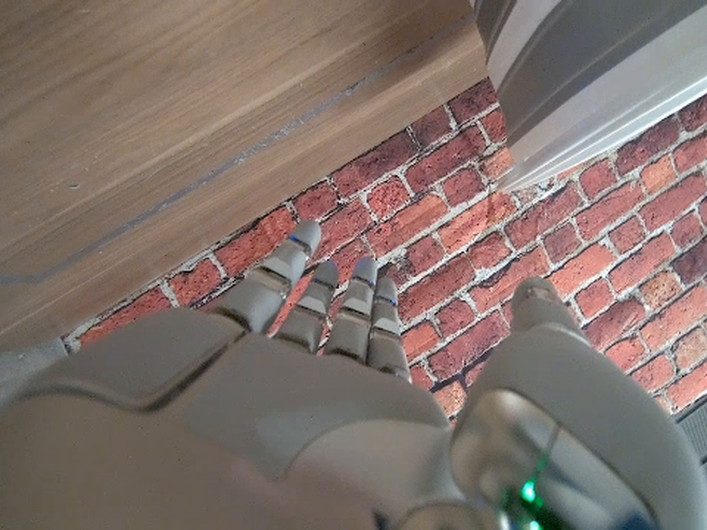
1. How far from the camera would you say the point at (682,77) is? Reply in plain English.
Roughly 16 cm from the viewpoint.
2. In terms of depth, which comes first from the camera: the point at (637,345) or the point at (137,71)? Reply in plain English.
The point at (137,71), by the look of it.
3. I want to know how far the point at (87,218) is from the camera. Reply in plain English.
It's 37 cm away.
4. So how far away from us is the point at (632,217) in this picture? Reply in plain English.
Somewhere near 68 cm.
5. How far apart, point to point, are the point at (637,345) and the point at (342,53)? Reply in plain English.
Somewhere around 81 cm.
6. What's the straight distance from the point at (632,217) over to the point at (87,218)? Reply in plain English.
The distance is about 96 cm.
7. Which is further off, the point at (196,74) or the point at (342,53)? Reply in plain English.
Looks like the point at (342,53).
